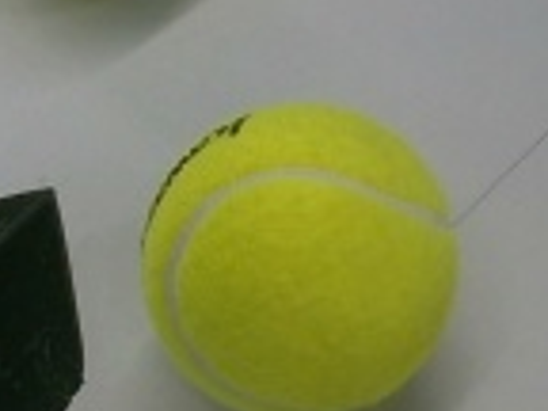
**I'd like the distance from the camera to the surface at column 530, row 89. Reply in plain English.**
The depth of the surface at column 530, row 89 is 260 millimetres.

**dist the surface at column 530, row 89 to the surface at column 169, row 131? Reply in plain English.**
The surface at column 169, row 131 lies at a distance from the surface at column 530, row 89 of about 113 millimetres.

**Please tell me the depth of the surface at column 359, row 336 as seen from the camera. Reply in plain English.**
The z-distance from the camera to the surface at column 359, row 336 is 149 millimetres.

**What is the Euclidean distance between the surface at column 359, row 336 and the surface at column 43, row 150? Reply in plain English.**
The straight-line distance between the surface at column 359, row 336 and the surface at column 43, row 150 is 124 millimetres.

**For this image, determine the depth of the surface at column 169, row 131. Reply in plain English.**
The surface at column 169, row 131 lies at roughly 243 millimetres from the camera.

